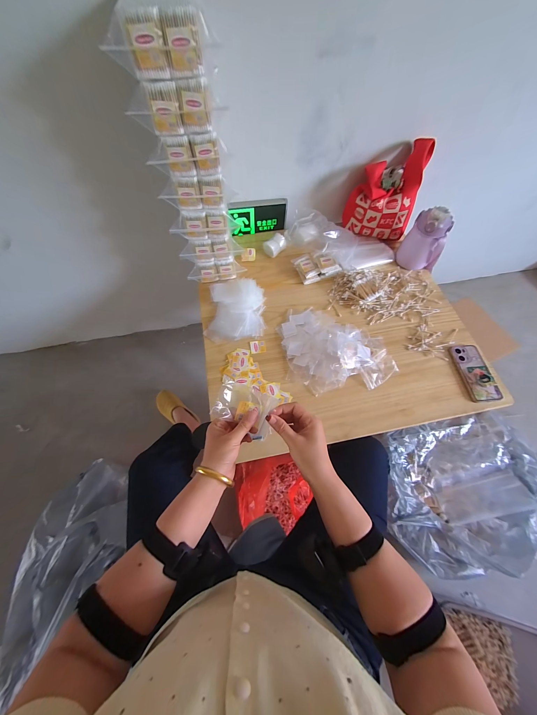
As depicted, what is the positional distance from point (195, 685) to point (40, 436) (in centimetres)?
131.9

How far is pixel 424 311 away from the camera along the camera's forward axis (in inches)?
29.87

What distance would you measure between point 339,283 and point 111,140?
112.2cm

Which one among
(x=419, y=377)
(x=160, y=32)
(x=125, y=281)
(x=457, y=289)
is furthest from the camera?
(x=457, y=289)

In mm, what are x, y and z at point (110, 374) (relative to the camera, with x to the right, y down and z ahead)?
(-756, 83, 1168)

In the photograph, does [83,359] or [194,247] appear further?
[83,359]

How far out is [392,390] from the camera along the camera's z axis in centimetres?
64.1

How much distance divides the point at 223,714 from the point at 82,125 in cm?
152.6

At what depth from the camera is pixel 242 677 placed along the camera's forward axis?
184 millimetres

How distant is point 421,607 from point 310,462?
0.189 m

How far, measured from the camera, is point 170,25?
38.1 cm

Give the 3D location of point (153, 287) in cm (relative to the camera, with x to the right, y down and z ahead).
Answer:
(-69.0, -42.1, 147.0)

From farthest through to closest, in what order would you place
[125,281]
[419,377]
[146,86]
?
[125,281] → [419,377] → [146,86]

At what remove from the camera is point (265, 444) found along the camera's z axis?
57.8 centimetres

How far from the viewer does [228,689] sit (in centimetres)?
17.8

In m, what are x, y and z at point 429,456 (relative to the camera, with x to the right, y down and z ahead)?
(0.626, 0.386, 0.950)

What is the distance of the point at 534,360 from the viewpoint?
4.404ft

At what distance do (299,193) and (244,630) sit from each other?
1.015m

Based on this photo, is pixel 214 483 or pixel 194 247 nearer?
pixel 214 483

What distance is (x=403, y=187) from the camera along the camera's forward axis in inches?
30.65

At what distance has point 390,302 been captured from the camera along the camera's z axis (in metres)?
0.758

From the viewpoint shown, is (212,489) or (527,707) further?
(527,707)

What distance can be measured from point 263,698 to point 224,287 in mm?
742
